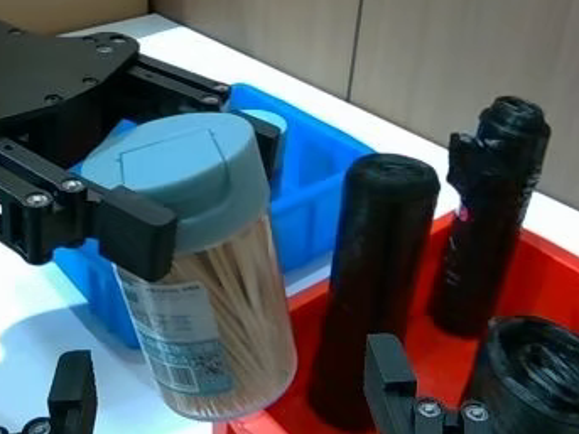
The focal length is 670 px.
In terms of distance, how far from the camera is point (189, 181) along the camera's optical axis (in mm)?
164

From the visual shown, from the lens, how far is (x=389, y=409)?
5.93 inches

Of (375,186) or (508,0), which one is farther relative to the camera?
(508,0)

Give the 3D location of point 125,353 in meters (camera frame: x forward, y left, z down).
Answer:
(0.424, 0.105, 0.087)

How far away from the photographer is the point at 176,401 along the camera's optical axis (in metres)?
0.20

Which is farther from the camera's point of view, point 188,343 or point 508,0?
point 508,0

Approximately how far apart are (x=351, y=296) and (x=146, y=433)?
0.475 ft

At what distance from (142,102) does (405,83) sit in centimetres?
51.1

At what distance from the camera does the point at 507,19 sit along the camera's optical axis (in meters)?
0.59

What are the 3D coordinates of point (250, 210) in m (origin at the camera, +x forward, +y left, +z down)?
(0.176, 0.010, -0.002)

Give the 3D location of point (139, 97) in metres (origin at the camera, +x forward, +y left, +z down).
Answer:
(0.217, 0.050, -0.040)

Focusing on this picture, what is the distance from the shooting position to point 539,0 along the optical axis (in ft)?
1.85

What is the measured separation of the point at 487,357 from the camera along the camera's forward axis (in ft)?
0.77

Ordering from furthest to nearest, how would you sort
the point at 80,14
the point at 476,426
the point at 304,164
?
1. the point at 80,14
2. the point at 304,164
3. the point at 476,426

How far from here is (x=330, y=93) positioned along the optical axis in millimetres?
768

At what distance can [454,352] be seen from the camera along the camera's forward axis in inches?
17.87

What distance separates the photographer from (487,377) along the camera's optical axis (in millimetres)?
230

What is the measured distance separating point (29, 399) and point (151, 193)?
27.9 cm

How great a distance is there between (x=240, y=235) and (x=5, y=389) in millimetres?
283

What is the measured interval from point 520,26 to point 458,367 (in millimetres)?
308

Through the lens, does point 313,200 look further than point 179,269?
Yes

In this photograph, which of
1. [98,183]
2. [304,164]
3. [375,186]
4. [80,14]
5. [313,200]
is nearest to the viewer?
[98,183]

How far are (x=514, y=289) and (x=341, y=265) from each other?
0.18m
